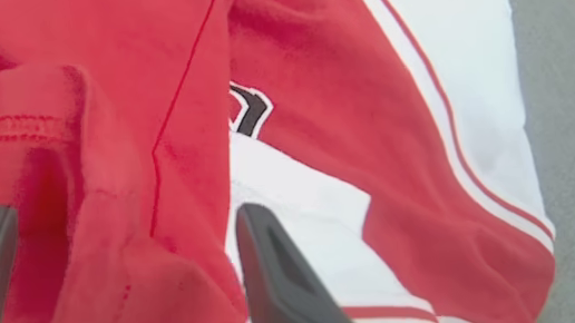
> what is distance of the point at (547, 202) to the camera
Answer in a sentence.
The distance from the camera to the point at (547, 202) is 0.31 m.
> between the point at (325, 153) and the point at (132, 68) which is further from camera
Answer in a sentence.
Of the pair the point at (325, 153) and the point at (132, 68), the one farther out is the point at (325, 153).
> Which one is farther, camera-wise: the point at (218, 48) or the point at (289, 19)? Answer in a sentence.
From the camera's viewpoint, the farther of the point at (218, 48) and the point at (289, 19) is the point at (289, 19).
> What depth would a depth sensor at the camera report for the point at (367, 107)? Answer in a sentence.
The camera depth at the point at (367, 107) is 0.24 m.
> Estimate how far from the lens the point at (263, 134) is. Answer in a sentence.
The picture puts the point at (263, 134) at a depth of 0.21 m.
